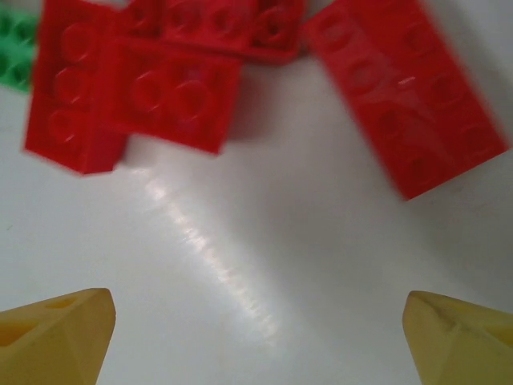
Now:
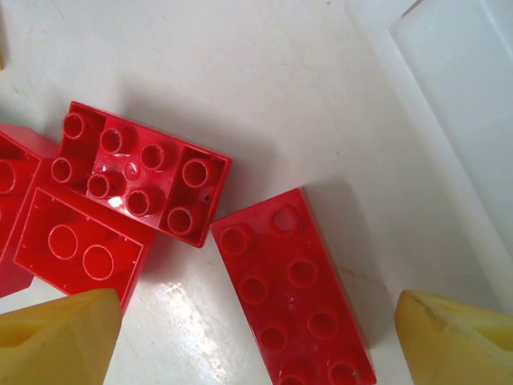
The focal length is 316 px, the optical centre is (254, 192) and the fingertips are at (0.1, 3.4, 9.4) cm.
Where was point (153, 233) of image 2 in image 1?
[238, 59]
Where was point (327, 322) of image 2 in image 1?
[451, 85]
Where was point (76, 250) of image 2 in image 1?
[166, 94]
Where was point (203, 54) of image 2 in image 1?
out of view
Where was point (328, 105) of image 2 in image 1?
out of view
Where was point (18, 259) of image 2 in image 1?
[109, 122]
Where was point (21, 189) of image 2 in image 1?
[96, 51]
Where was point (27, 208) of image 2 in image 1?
[108, 65]
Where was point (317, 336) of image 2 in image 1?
[440, 102]
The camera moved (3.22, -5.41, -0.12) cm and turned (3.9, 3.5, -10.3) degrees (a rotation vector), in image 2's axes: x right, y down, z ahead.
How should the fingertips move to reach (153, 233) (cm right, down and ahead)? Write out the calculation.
Same point in image 1: (238, 59)
Lens distortion: small
With the camera's turn undone = (238, 59) rotated by (-3.9, -3.5, 10.3) degrees = (241, 81)
Disparity in y = 81 - 233 = -152 px
Pixels from centre = 81 - 192 = -111 px
Depth = (focal length × move down - pixels from centre × move ahead) / disparity = (316 × (-5.41) - (-111) × (-0.12)) / (-152) = (-1709.56 - 13.32) / (-152) = -1722.88 / (-152) = 11.3 cm
Right of the camera = (x - centre x) × depth / focal length = (153 - 254) × 11.3 / 316 = -3.6 cm
Down from the camera = (y - centre y) × depth / focal length = (233 - 192) × 11.3 / 316 = 1.5 cm
From the fingertips = (right, down, depth) - fingertips = (-3.6, 1.5, 11.3) - (0.1, 3.4, 9.4) = (-3.7, -1.9, 1.9) cm
Between the fingers? no
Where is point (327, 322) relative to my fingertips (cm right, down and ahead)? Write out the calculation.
Same point in image 1: (451, 85)
Lens distortion: small
With the camera's turn undone = (451, 85) rotated by (-3.9, -3.5, 10.3) degrees = (435, 145)
Disparity in y = 145 - 322 = -177 px
Pixels from centre = 145 - 192 = -47 px
Depth = (focal length × move down - pixels from centre × move ahead) / disparity = (316 × (-5.41) - (-47) × (-0.12)) / (-177) = (-1709.56 - 5.64) / (-177) = -1715.2 / (-177) = 9.7 cm
Right of the camera = (x - centre x) × depth / focal length = (327 - 254) × 9.7 / 316 = 2.2 cm
Down from the camera = (y - centre y) × depth / focal length = (322 - 192) × 9.7 / 316 = 4.0 cm
From the fingertips = (right, down, depth) - fingertips = (2.2, 4.0, 9.7) - (0.1, 3.4, 9.4) = (2.1, 0.6, 0.3) cm
Between the fingers? maybe
